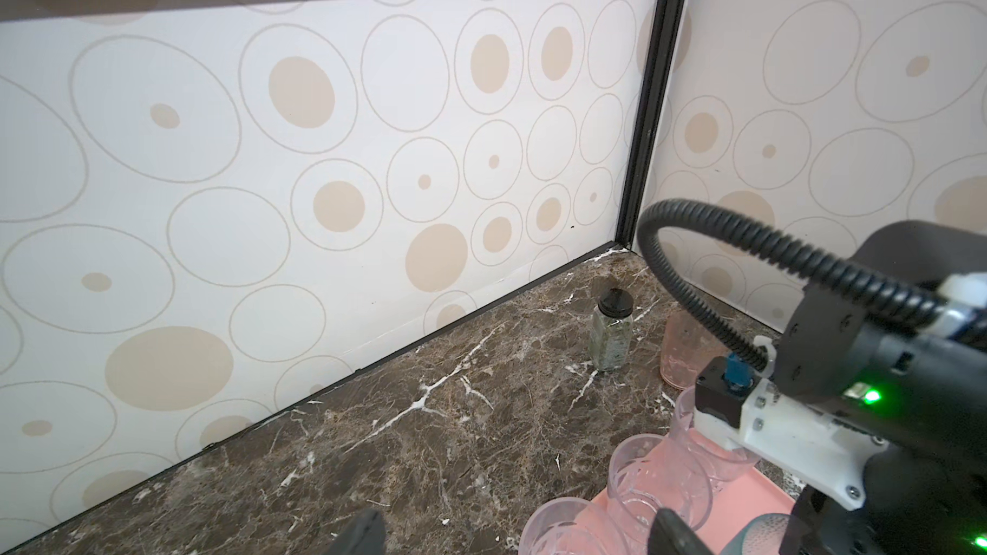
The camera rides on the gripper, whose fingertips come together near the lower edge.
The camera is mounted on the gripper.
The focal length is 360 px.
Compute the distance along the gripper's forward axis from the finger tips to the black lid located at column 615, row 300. 0.357 m
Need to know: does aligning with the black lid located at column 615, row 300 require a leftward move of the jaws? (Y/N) N
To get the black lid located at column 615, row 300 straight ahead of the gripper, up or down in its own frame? down
